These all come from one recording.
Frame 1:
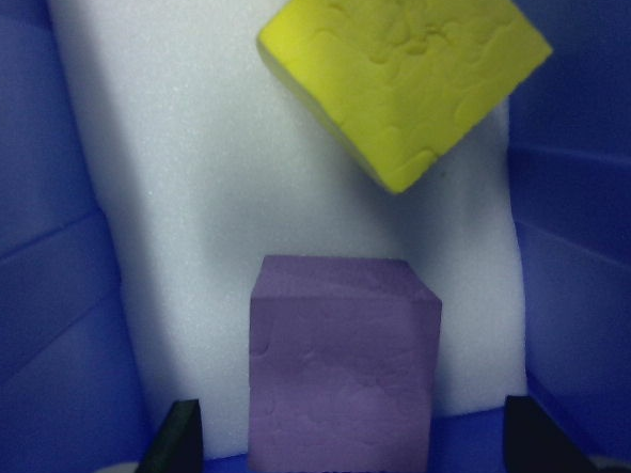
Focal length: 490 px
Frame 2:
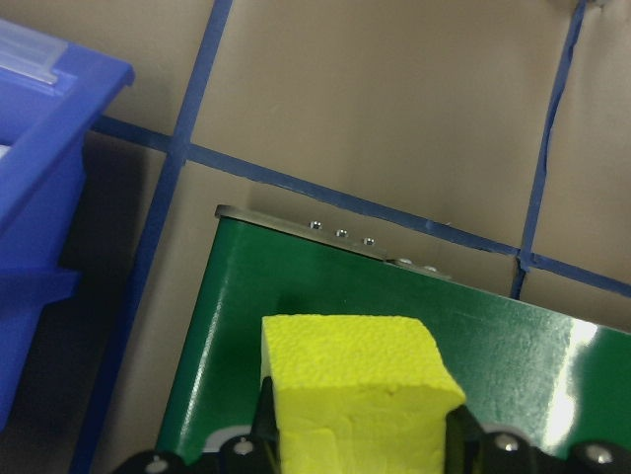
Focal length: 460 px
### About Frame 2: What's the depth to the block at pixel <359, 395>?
0.132 metres

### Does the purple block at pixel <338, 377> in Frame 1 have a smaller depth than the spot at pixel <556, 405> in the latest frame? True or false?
true

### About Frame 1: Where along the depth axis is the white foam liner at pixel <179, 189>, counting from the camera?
0.202 metres

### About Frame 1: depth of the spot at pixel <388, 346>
0.157 metres

